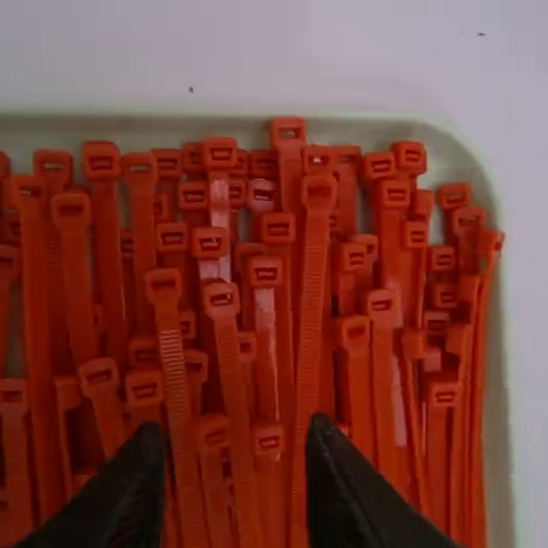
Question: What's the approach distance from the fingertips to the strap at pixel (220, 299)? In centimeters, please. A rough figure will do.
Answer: 3 cm.

